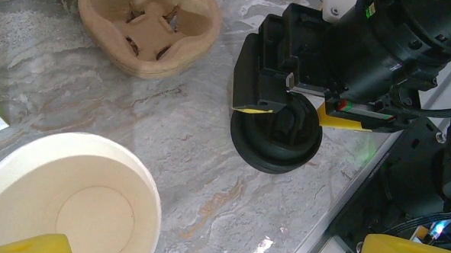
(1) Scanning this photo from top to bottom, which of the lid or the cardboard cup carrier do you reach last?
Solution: the lid
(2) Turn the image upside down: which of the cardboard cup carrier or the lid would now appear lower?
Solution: the cardboard cup carrier
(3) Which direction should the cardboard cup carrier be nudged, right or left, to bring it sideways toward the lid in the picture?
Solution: right
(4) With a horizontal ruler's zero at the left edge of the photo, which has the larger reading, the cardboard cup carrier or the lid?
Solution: the lid
